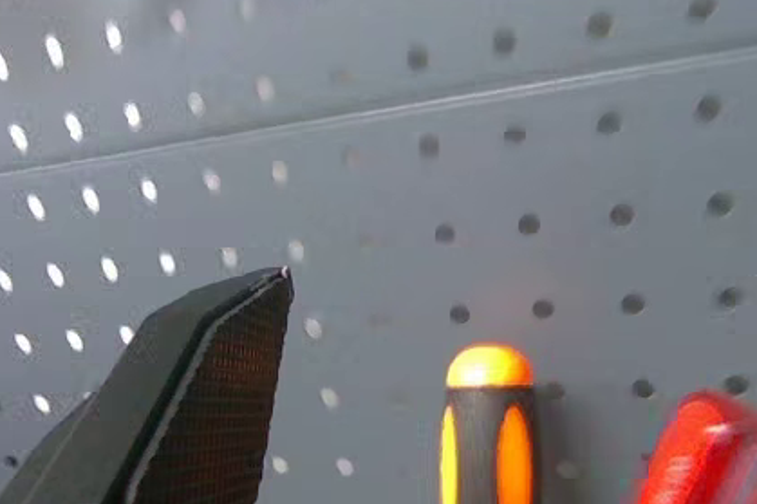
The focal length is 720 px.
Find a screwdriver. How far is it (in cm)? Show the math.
Location: (488, 448)
Edges: (441, 498), (537, 498)
Size in pixels = 537 - 441 = 96 px
Actual size ≈ 2.6 cm
Distance = focal length × actual size / size in pixels = 720 × 2.6 / 96 = 19.5 cm
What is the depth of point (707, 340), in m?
0.20
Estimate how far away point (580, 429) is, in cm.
21.8
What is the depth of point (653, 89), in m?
0.19
